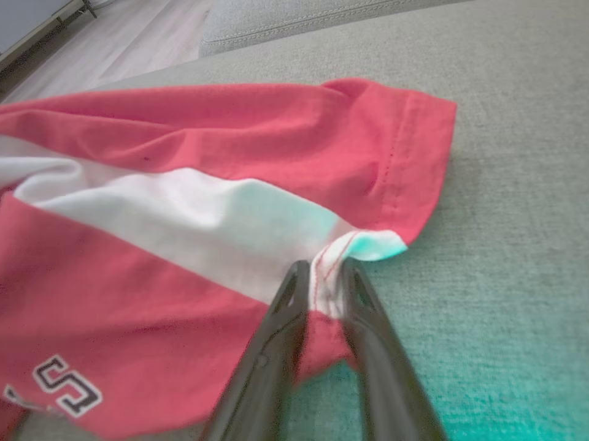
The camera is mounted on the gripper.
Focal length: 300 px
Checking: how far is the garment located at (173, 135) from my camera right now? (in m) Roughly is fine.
Somewhere near 0.13m.

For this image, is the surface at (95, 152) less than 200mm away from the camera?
yes

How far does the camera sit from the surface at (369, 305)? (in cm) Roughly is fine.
I'd say 8cm.

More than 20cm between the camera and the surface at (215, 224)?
no

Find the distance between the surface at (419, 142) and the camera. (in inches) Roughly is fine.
Roughly 4in from the viewpoint.

